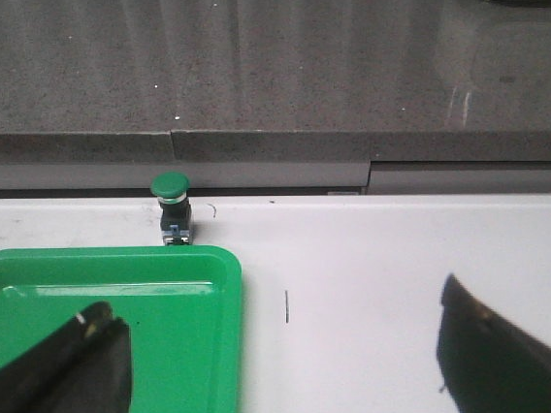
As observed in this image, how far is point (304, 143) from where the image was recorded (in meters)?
0.53

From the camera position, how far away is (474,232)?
0.53 metres

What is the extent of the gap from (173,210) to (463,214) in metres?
0.33

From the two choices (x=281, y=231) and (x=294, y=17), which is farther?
(x=294, y=17)

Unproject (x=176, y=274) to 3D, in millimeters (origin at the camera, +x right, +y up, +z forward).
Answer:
(-98, -67, 469)

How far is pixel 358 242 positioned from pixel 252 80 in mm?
253

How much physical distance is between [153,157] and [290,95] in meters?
0.18

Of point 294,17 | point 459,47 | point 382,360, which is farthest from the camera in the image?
point 294,17

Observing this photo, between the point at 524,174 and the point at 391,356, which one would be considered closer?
the point at 391,356

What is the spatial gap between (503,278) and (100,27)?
674 mm

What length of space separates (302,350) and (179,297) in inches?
5.05

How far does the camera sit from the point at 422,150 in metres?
0.53

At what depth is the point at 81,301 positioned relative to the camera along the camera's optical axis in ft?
1.49

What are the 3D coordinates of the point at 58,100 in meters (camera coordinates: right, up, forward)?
(-0.259, 0.127, 0.571)

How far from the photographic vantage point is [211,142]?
1.725ft

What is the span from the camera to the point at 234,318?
16.12 inches

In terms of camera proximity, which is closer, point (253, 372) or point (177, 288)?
point (253, 372)

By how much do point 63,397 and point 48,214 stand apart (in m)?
0.52

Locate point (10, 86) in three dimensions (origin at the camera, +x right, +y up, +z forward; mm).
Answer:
(-332, 150, 598)

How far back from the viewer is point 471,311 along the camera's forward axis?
0.331 ft

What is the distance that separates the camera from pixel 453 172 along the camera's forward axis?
22.42 inches

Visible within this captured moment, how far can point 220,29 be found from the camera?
2.474ft

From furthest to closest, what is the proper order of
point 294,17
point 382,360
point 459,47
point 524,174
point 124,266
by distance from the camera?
point 294,17
point 459,47
point 524,174
point 124,266
point 382,360
